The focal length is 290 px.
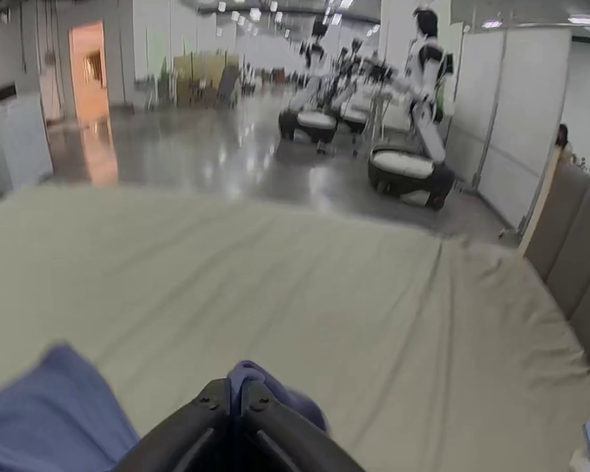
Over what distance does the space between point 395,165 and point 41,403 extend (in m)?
2.44

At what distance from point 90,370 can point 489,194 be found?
3.40 m

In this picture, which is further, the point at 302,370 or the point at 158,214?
the point at 158,214

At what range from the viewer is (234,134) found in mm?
4112

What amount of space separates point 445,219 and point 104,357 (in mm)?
2448

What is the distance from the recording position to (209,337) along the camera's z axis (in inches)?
16.79

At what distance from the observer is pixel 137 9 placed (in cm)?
490.5

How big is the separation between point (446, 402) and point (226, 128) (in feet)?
15.40

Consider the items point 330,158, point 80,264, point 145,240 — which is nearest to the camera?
point 80,264

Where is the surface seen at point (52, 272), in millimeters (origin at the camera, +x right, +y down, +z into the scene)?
(-513, 70, 476)

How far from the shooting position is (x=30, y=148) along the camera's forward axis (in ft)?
6.16

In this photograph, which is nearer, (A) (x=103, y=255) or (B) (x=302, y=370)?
(B) (x=302, y=370)

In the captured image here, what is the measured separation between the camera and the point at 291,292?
1.806 feet

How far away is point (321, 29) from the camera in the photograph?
3.14m

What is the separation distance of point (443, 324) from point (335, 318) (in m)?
0.23

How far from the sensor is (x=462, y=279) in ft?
2.21

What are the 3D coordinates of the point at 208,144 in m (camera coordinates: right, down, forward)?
(-1.051, -1.170, 3.496)

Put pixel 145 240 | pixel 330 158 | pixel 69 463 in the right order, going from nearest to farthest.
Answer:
1. pixel 69 463
2. pixel 145 240
3. pixel 330 158

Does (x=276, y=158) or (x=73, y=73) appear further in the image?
(x=73, y=73)

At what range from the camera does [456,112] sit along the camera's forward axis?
336.7 cm

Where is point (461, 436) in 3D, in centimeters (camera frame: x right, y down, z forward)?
(26.0, 27.5, 32.4)

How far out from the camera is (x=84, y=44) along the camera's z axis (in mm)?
4976

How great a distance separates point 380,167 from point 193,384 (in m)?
2.28
